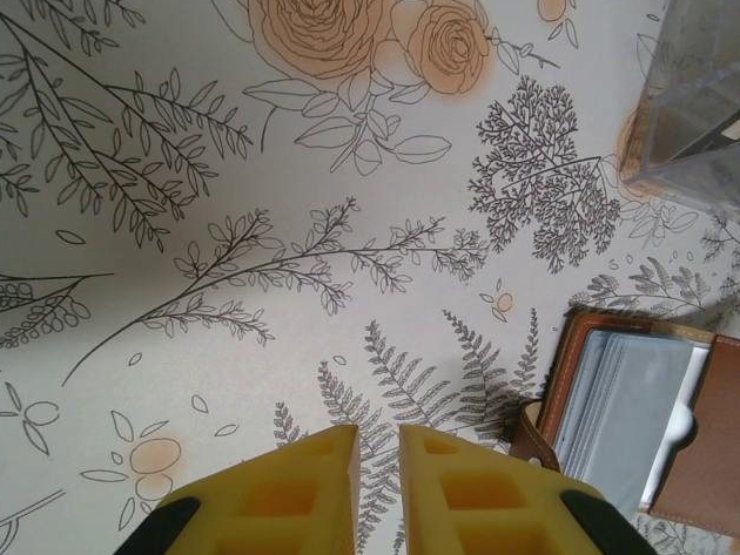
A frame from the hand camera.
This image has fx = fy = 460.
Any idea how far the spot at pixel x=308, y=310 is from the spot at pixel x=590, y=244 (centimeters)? 12.2cm.
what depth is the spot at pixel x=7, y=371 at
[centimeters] 10.5cm.
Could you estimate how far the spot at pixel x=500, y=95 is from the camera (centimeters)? 14.8cm.
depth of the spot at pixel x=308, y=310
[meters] 0.136m.
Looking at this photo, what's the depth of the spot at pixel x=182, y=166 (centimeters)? 11.1cm.
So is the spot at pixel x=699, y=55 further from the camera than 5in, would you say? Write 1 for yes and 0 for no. 1
